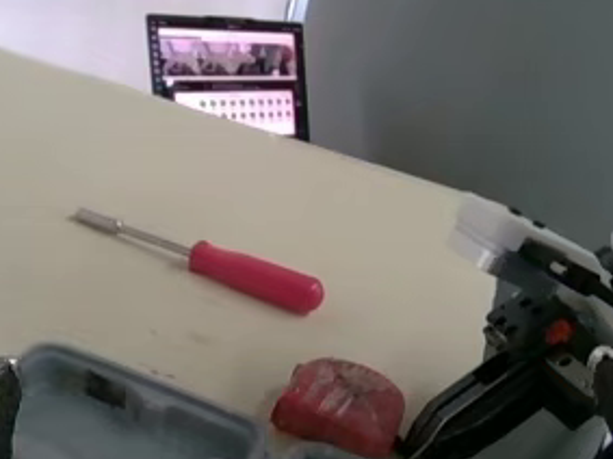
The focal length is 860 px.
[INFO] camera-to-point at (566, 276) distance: 37 centimetres
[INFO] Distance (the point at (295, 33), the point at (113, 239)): 78 centimetres
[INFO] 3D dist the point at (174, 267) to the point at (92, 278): 5 centimetres
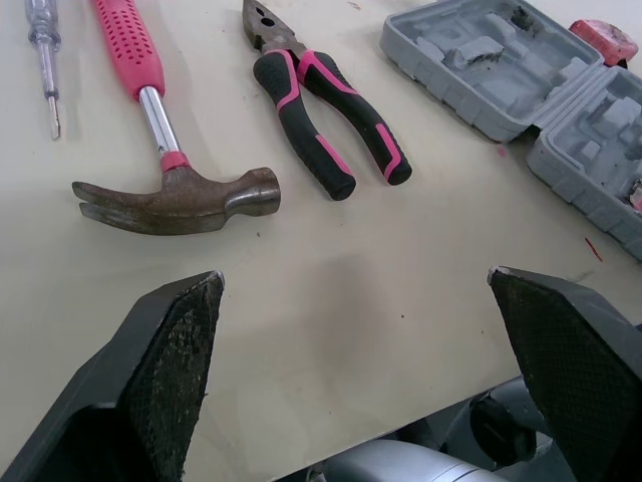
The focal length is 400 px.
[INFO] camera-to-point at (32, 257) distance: 13 centimetres
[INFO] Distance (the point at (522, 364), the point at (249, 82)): 19 centimetres
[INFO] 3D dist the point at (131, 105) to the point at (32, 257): 8 centimetres
